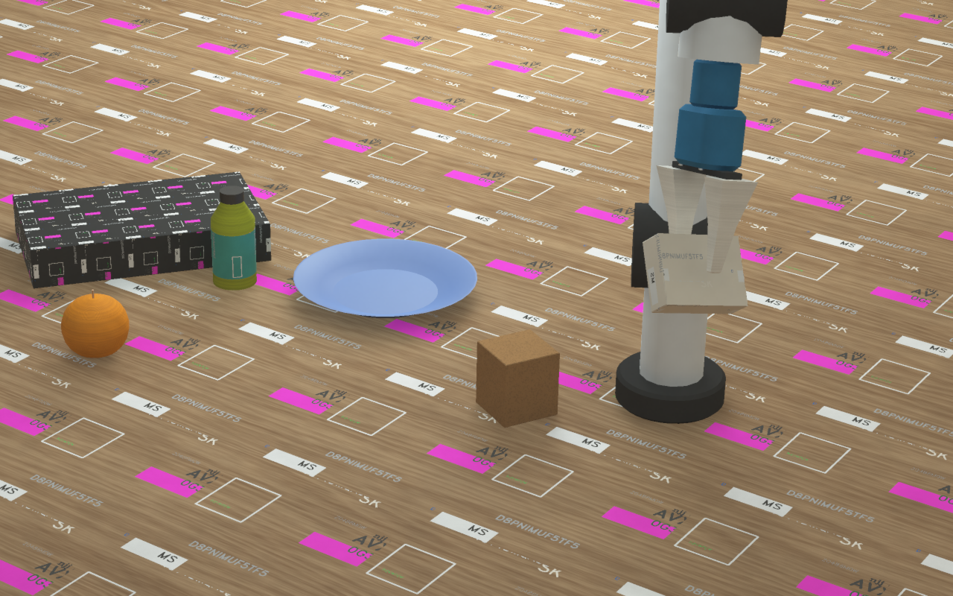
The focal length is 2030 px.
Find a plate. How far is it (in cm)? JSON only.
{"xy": [385, 278], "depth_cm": 258.0}
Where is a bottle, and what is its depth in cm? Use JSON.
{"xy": [233, 241], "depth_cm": 252.1}
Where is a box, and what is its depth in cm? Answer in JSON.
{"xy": [126, 229], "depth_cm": 258.2}
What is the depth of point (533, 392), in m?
2.243
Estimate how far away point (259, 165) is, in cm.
292.9
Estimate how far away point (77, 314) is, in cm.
233.9
